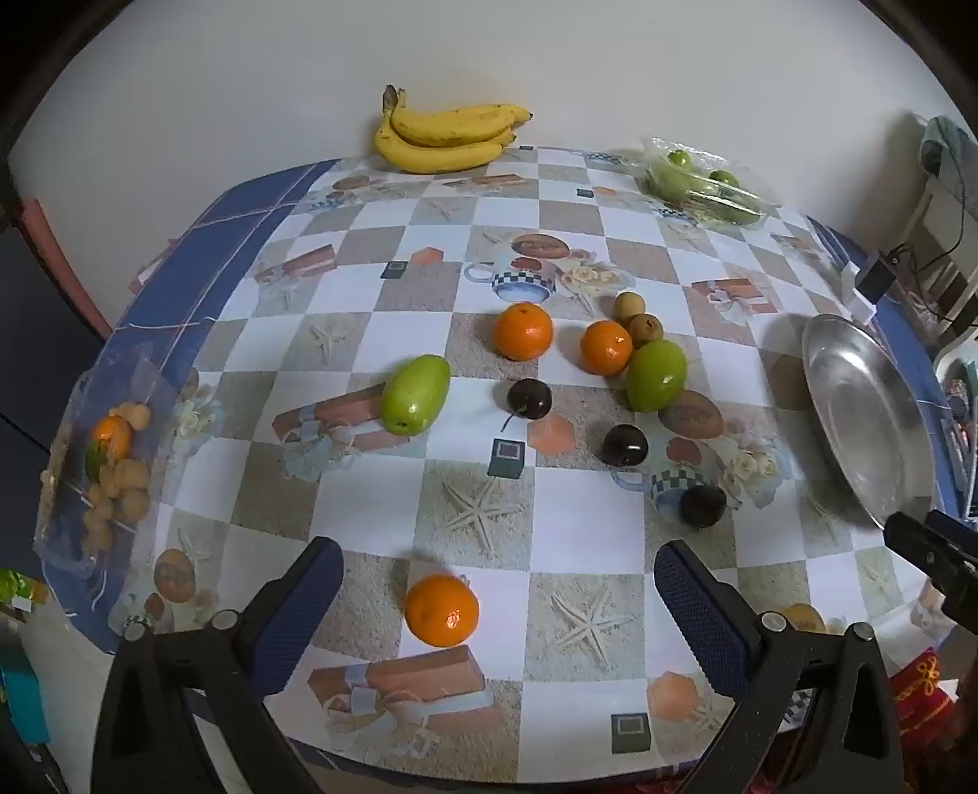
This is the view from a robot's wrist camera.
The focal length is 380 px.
Sweeping the gripper from the image's left edge toward its right edge, which object does it meet first, the green mango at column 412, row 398 or the small round orange tangerine at column 606, row 342?
The green mango.
Would it be wrong to deny that the green mango is to the right of the small round orange tangerine at column 606, row 342, from the camera's perspective?
No.
Rotating the picture 90 degrees counterclockwise, which would sit farther left, the small orange fruit at column 439, row 604 or the green mango?
The green mango.
If a flash went off at the camera, which object would its light reach first, the small orange fruit at column 439, row 604 or the small round orange tangerine at column 606, row 342?
The small orange fruit.
